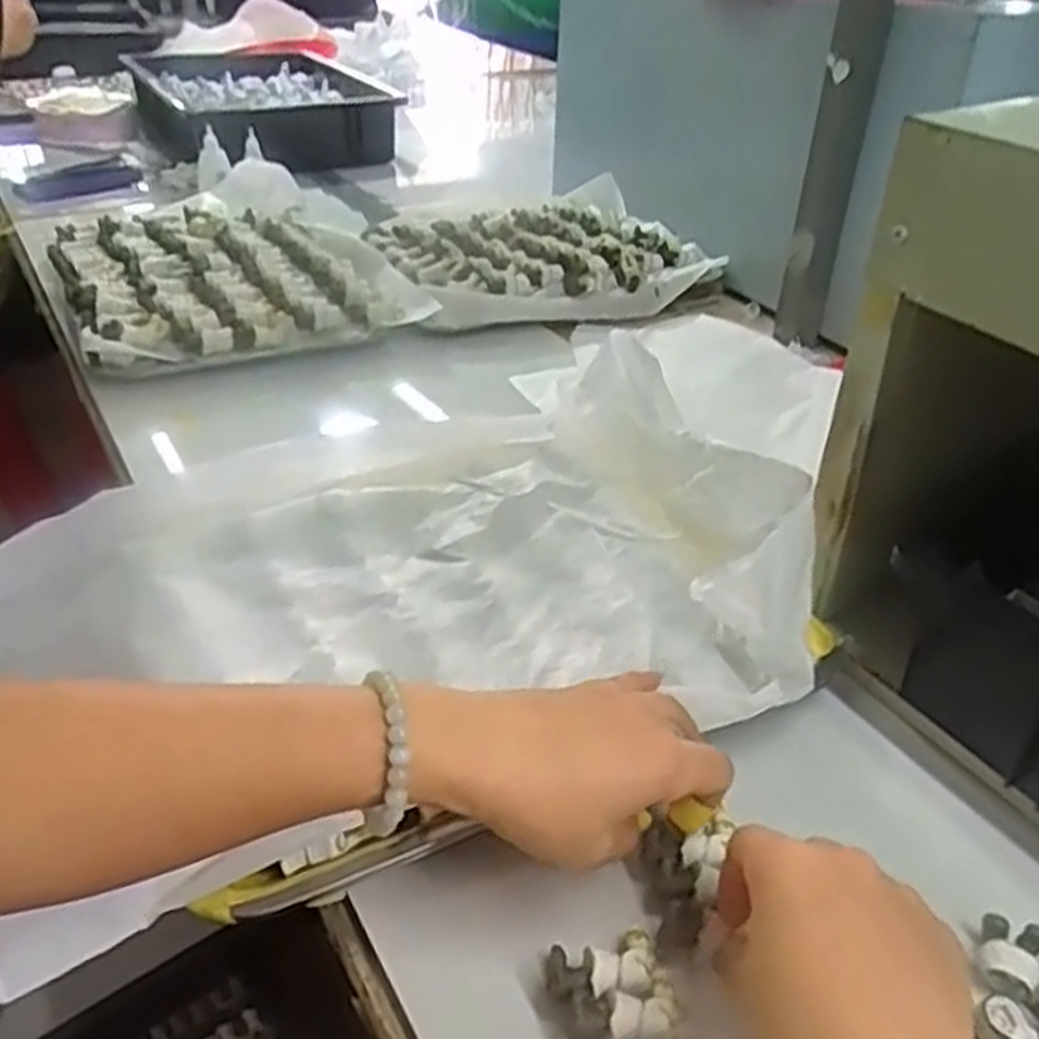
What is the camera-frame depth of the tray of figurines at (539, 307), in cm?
98.9
